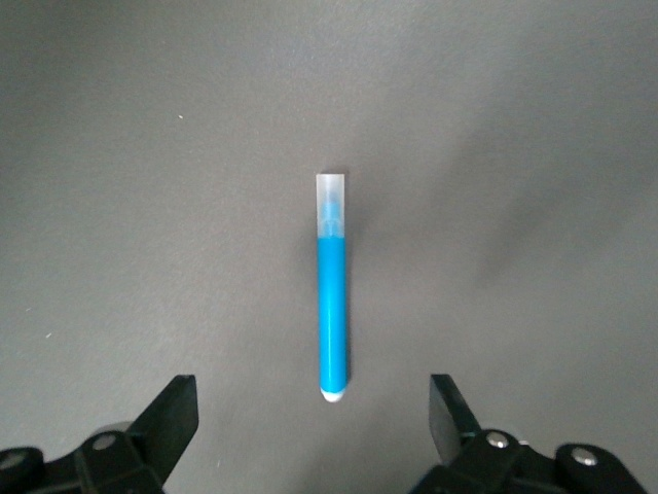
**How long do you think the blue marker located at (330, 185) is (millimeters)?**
135

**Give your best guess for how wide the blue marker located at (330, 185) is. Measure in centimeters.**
1.4

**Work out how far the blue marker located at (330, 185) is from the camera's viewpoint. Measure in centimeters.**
21.7

